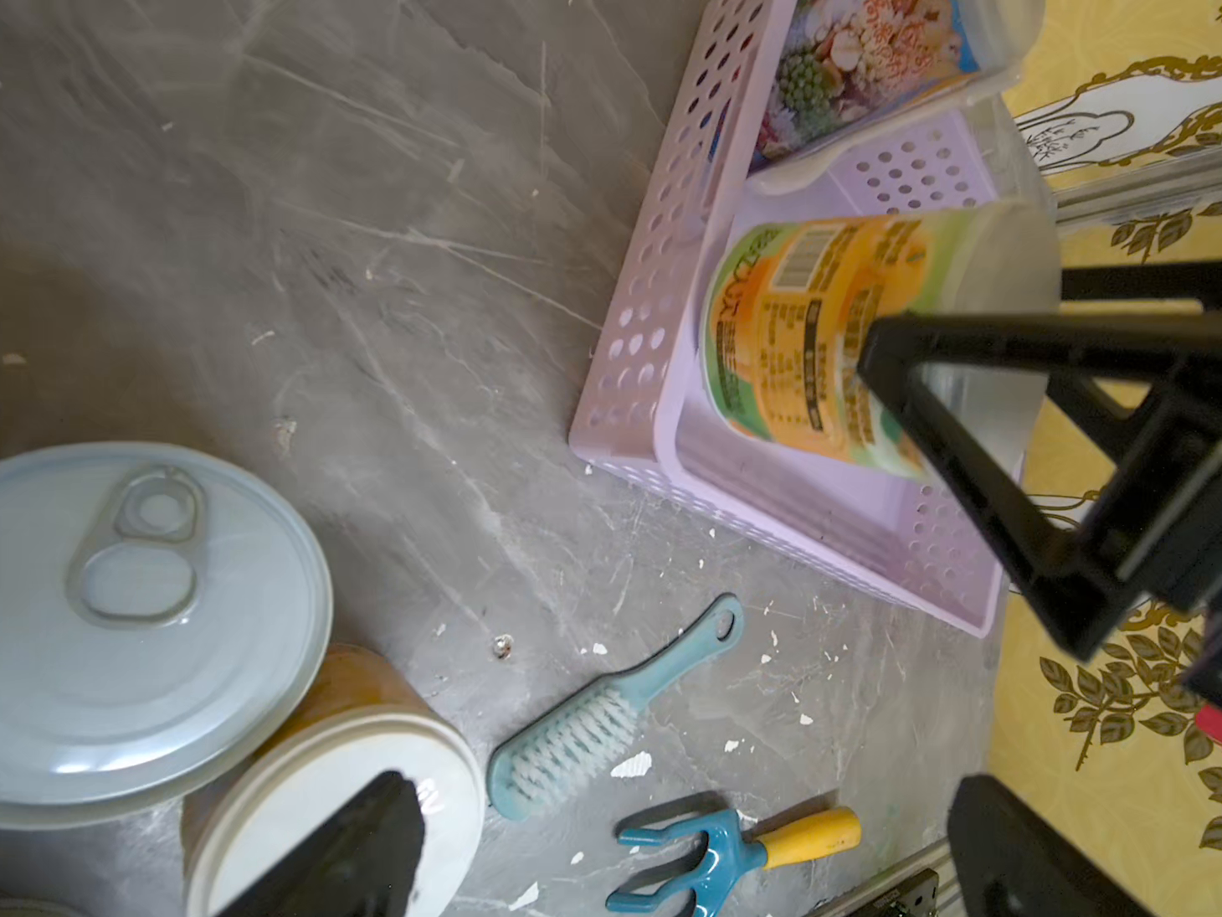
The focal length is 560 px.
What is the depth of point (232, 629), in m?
0.131
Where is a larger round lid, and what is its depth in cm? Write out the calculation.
Location: (100, 595)
Endpoints: (100, 444), (100, 820)
Apparent size = 820 − 444 = 376 px
Actual size ≈ 7.4 cm
Depth = focal length × actual size / apparent size = 560 × 7.4 / 376 = 11.0 cm
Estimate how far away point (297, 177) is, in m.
0.183
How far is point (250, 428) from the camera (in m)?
0.179
